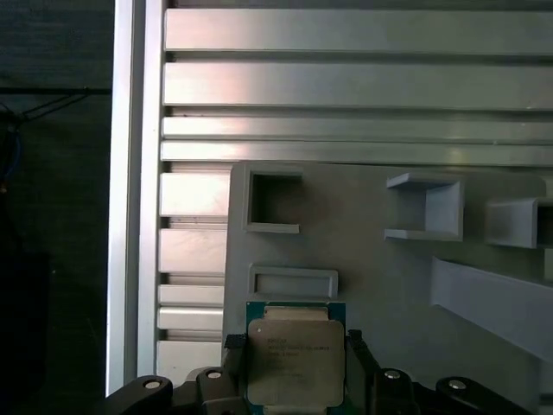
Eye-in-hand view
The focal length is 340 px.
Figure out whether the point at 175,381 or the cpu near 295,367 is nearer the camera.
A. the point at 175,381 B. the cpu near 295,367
B
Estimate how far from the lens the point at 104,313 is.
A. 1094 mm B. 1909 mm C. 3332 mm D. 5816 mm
A
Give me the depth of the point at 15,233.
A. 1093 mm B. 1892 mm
A
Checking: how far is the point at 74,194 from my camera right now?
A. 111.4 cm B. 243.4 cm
A
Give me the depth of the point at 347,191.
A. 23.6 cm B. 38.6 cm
A
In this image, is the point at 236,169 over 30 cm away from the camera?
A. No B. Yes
A
